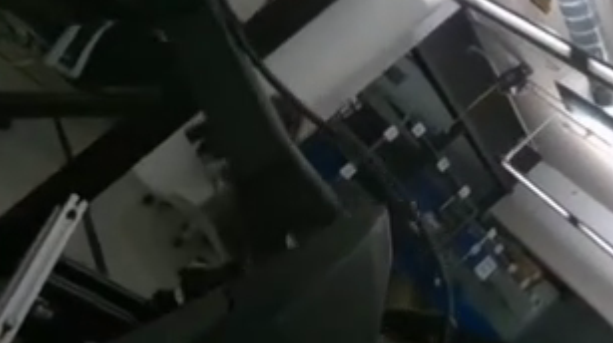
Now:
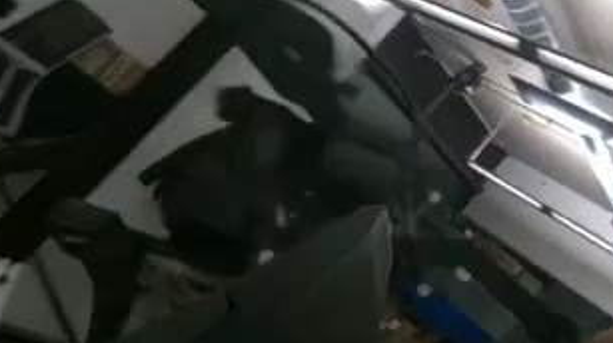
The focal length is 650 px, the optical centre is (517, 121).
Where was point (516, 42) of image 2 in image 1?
[567, 50]
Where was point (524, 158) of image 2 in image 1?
[557, 165]
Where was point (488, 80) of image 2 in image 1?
[533, 84]
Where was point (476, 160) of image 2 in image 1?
[510, 161]
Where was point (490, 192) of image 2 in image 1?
[519, 195]
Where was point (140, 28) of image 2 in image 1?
out of view
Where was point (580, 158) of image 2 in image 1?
out of view
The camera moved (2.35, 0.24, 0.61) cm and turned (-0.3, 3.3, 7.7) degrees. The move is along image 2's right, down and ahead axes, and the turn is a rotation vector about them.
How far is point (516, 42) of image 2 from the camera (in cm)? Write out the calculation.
In image 1: (567, 50)
Lens distortion: small
With the camera's turn undone = (567, 50) rotated by (0.3, -3.3, -7.7) degrees = (519, 43)
Parallax in x = 519 - 516 = 3 px, too small to triangulate
Depth by eye: about 427.2 cm
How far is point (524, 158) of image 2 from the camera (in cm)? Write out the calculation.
In image 1: (557, 165)
Lens distortion: small
With the camera's turn undone = (557, 165) rotated by (0.3, -3.3, -7.7) degrees = (525, 158)
Parallax in x = 525 - 524 = 1 px, too small to triangulate
Depth by eye: about 624.5 cm
